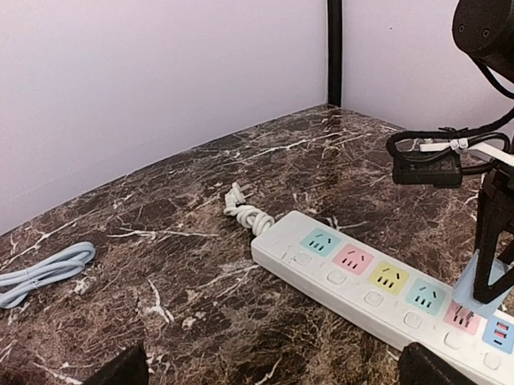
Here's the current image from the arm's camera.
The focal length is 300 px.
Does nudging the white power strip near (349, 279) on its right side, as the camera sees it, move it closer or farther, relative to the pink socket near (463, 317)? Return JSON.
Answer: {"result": "farther"}
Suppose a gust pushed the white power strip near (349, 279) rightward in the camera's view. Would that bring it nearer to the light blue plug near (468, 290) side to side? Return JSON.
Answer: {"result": "yes"}
